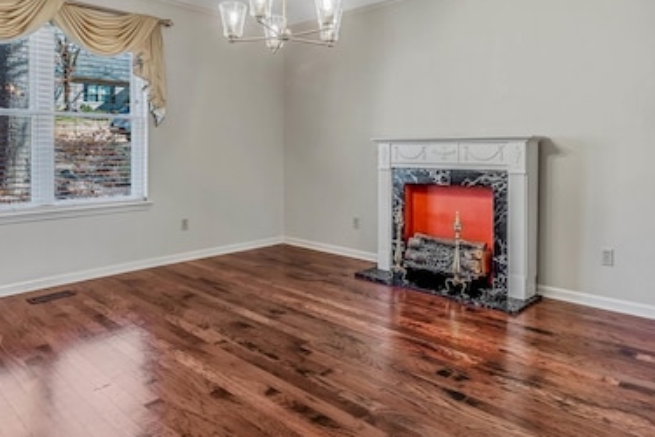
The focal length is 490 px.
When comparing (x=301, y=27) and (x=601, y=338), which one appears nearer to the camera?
(x=601, y=338)

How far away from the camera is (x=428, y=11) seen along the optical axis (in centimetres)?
447

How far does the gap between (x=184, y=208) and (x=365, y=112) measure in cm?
215

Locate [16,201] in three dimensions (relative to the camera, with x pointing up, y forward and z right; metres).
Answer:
(0.15, 4.05, -2.62)

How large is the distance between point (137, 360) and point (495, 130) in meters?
3.25

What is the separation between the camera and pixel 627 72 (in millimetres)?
3485

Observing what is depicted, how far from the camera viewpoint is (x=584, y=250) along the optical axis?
3.83 m

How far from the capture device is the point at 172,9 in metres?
4.72

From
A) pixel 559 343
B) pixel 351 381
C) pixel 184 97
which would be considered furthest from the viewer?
pixel 184 97

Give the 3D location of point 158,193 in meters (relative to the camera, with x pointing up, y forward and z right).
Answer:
(0.27, 4.84, -1.70)

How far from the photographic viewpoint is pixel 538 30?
3.85 metres

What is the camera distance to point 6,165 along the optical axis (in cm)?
396

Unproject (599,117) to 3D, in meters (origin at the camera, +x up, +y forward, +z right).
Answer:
(0.76, 3.64, 2.03)

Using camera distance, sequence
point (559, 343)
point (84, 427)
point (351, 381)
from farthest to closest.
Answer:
point (559, 343)
point (351, 381)
point (84, 427)

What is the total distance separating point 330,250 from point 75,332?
289 centimetres

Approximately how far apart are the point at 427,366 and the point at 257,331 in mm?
1105

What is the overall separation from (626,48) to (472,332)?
231 centimetres

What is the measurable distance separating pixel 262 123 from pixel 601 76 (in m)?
3.50

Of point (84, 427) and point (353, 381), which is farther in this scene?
point (353, 381)

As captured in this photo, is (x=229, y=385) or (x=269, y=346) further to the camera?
(x=269, y=346)

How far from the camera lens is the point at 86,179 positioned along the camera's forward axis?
14.5 ft

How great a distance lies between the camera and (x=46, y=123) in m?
4.08

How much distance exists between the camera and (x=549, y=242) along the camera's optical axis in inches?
157
